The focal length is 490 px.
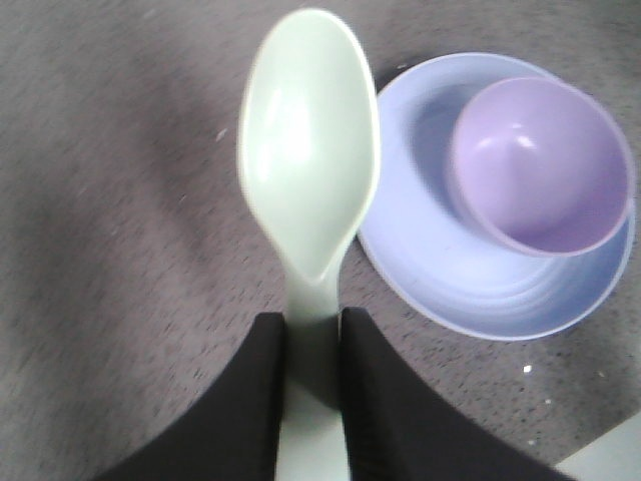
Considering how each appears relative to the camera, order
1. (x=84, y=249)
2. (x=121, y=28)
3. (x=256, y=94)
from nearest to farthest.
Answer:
1. (x=256, y=94)
2. (x=84, y=249)
3. (x=121, y=28)

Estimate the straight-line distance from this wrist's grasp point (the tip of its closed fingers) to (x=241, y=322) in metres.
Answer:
0.235

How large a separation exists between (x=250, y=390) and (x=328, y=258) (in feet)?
0.145

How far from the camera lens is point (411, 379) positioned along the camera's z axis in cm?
8.5

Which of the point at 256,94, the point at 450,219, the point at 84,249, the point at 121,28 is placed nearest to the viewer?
the point at 256,94

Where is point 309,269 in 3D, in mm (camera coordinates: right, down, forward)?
(0, 12, 118)

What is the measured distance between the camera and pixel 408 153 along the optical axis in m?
0.382

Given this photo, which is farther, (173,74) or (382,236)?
(173,74)

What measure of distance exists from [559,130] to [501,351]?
0.174 metres

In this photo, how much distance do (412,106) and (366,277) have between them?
0.140m

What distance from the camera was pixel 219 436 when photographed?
0.068m

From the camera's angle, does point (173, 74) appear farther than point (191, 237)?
Yes

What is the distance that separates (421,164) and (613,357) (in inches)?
8.03

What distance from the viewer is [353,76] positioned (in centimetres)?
12.6

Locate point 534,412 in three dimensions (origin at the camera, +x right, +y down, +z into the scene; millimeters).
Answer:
(158, 138, 352)

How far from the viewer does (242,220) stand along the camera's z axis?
1.199ft

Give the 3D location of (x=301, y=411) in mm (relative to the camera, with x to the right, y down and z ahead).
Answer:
(-2, 43, 109)

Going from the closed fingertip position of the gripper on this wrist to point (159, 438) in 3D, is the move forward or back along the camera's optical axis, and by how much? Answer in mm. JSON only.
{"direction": "back", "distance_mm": 53}

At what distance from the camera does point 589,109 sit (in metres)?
0.365

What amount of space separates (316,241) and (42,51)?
36.3 centimetres

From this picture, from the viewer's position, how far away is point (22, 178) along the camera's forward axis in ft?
1.166

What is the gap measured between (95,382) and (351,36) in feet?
0.961

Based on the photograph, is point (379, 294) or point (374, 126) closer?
point (374, 126)

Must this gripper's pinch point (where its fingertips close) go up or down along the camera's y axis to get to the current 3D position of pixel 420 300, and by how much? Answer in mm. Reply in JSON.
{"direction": "down", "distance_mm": 26}

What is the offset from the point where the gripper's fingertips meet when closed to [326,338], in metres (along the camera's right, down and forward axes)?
(0.003, -0.003, -0.009)

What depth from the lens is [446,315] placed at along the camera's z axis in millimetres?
339

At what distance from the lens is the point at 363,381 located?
0.280 ft
